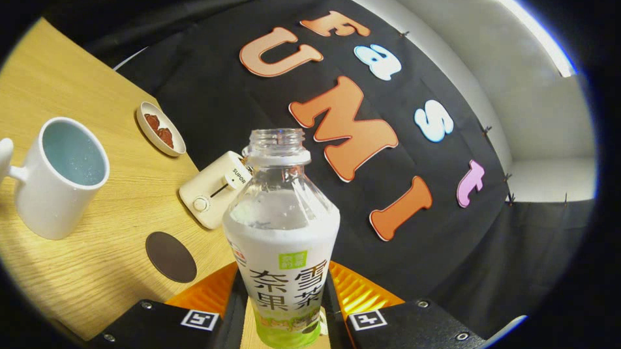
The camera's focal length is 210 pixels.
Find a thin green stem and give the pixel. I don't see a thin green stem.
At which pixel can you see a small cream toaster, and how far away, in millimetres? (212, 189), 377mm
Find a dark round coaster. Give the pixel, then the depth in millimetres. (170, 256), 223mm
